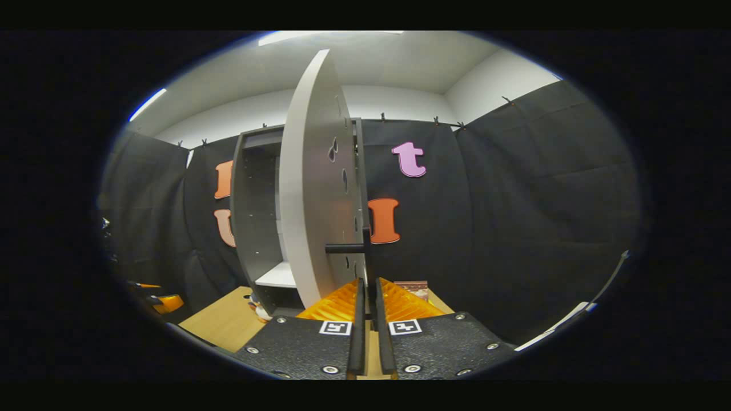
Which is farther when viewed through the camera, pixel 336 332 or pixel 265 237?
pixel 265 237

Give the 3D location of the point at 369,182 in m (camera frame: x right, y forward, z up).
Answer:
(0.019, 1.012, 0.248)

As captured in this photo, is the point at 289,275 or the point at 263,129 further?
the point at 289,275

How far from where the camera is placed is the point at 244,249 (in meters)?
0.495

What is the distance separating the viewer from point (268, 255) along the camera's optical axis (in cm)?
68.1

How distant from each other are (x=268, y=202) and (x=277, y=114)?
2.900 feet

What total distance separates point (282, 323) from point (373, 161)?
105.3 cm

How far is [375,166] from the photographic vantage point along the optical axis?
101.0 cm

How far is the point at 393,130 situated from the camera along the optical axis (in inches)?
39.64

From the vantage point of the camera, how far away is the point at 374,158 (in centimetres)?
100.8

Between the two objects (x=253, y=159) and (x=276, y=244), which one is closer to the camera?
(x=253, y=159)

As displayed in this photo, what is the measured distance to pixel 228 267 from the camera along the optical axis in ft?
2.913

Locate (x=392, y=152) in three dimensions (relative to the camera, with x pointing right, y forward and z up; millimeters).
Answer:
(165, 1012, 476)

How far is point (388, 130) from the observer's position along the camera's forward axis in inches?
39.61

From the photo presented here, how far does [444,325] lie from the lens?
6.3cm

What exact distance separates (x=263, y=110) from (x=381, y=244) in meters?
1.494

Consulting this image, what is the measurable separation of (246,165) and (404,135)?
3.169ft
